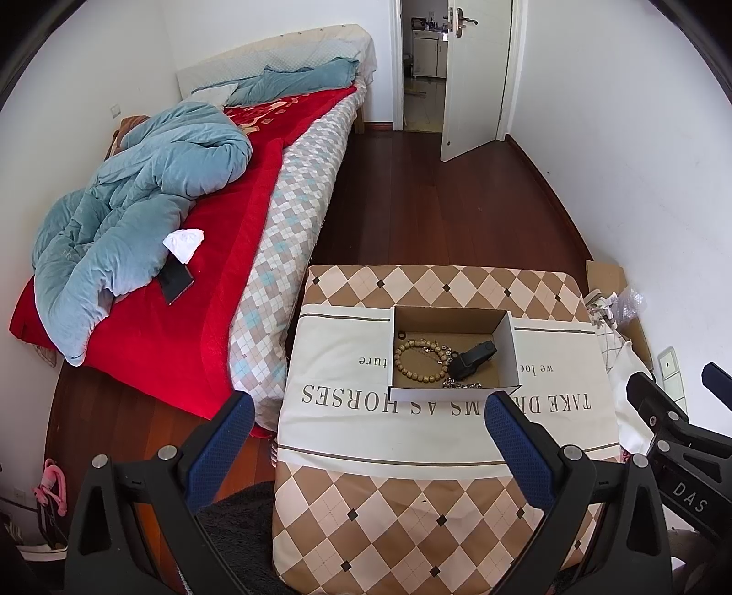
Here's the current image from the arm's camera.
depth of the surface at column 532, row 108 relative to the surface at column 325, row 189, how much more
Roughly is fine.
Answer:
about 0.6 meters
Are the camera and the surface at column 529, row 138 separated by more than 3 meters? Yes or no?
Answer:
no
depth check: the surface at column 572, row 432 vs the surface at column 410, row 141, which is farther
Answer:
the surface at column 410, row 141
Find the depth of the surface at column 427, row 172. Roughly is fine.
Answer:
about 1.5 meters
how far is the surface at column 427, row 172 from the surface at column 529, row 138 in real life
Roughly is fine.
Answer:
about 0.9 meters
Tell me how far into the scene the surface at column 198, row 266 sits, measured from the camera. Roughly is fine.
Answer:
about 0.5 meters
